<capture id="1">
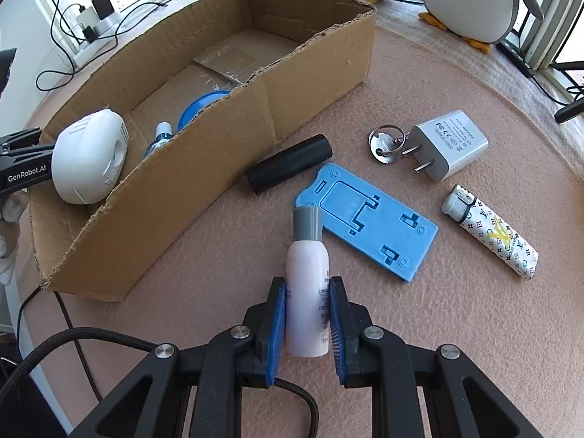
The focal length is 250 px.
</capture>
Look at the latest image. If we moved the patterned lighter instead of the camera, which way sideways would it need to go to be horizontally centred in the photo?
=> left
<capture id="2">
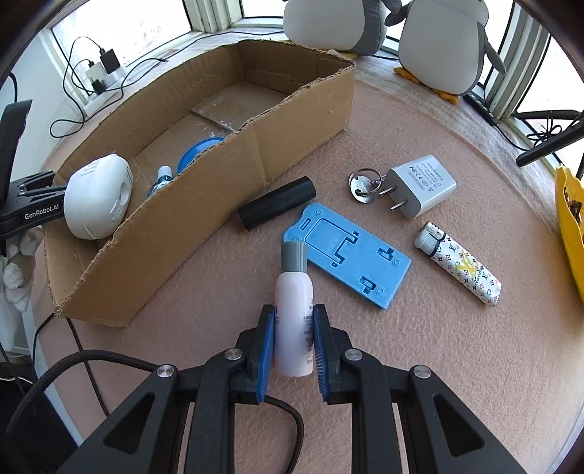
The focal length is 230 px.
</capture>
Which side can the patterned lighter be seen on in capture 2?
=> right
